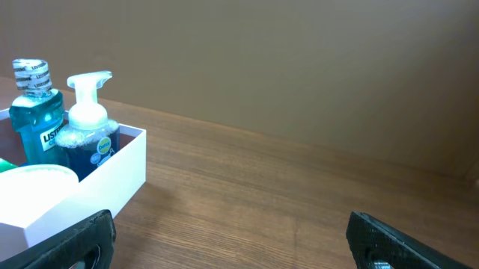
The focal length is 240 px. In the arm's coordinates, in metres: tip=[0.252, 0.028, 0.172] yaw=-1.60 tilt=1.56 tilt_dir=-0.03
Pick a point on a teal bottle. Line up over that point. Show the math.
Teal bottle: pixel (37, 110)
Spot straight below the gripper: below the picture
Error right in the picture ~ -0.222 m
Error up in the picture ~ 0.189 m
Picture right, in the arm's axes = (cos(yaw), sin(yaw)) = (cos(-1.60), sin(-1.60)) = (-0.029, -1.000)
Picture up, in the arm's axes = (-sin(yaw), cos(yaw)) = (1.000, -0.029)
Move = error right * picture right + error up * picture up = -0.222 * (-0.029, -1.000) + 0.189 * (1.000, -0.029) = (0.195, 0.217) m
Target = tip + move = (0.252, 0.028) + (0.195, 0.217) = (0.447, 0.245) m
Distance to move = sqrt(0.195**2 + 0.217**2) = 0.292 m
Lined up already (within 0.02 m)? 0.292 >= 0.02, so no
